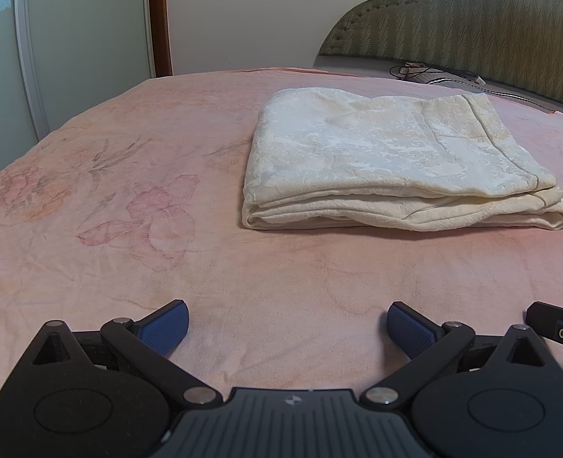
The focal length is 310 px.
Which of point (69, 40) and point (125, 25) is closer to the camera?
point (69, 40)

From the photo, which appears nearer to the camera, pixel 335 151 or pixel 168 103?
pixel 335 151

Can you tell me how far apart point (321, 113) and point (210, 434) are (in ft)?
0.965

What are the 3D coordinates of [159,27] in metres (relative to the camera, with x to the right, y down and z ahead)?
(-0.596, -0.965, 1.176)

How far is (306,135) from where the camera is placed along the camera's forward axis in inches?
9.61

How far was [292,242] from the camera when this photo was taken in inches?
7.39

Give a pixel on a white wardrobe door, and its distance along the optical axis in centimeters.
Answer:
[83, 36], 75.0 centimeters

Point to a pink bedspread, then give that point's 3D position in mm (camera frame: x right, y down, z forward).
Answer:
(138,186), at (-120, -35, 239)

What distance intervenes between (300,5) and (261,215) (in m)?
1.358

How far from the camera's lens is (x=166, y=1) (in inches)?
44.34

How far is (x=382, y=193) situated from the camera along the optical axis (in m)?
0.182

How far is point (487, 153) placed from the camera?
24.1cm

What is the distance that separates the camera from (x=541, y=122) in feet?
1.580

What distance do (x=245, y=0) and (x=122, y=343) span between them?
150.4 centimetres

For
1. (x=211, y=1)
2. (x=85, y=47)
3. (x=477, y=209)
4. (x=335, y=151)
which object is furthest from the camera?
(x=211, y=1)

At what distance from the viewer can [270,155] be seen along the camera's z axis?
215 millimetres

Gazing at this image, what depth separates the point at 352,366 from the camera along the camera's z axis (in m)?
0.123

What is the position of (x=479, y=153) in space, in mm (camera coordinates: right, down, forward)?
(186, -72, 243)

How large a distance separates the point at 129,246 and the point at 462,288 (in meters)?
0.205
